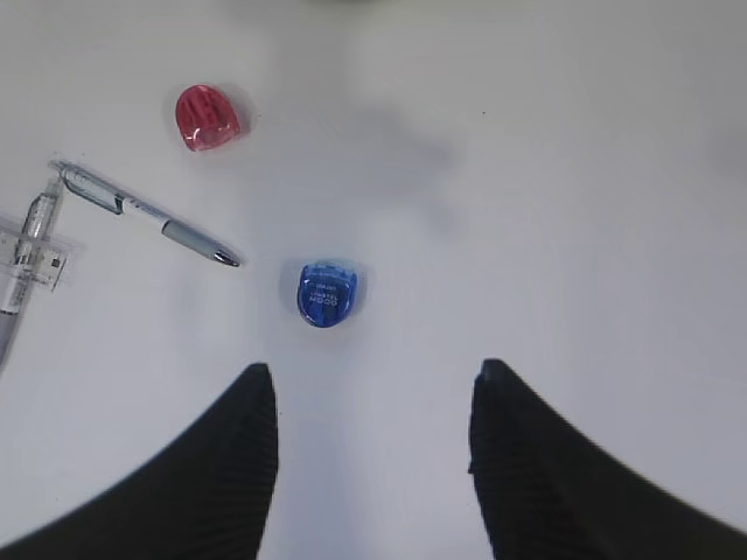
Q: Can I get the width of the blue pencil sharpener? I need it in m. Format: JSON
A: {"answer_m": 0.036}
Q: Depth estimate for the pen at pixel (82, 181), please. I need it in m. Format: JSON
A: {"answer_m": 0.396}
